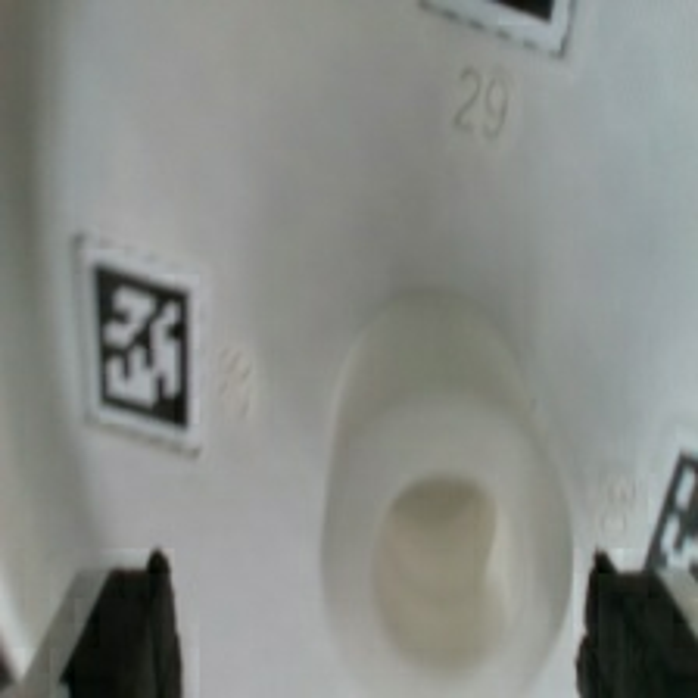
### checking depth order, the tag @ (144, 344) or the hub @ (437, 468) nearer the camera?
the hub

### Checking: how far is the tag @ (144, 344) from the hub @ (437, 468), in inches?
2.6 inches

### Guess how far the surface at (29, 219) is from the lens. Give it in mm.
101 millimetres

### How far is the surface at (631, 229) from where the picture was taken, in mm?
94 millimetres

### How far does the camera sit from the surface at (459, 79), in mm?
89 millimetres

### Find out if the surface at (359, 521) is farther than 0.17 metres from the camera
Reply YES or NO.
NO

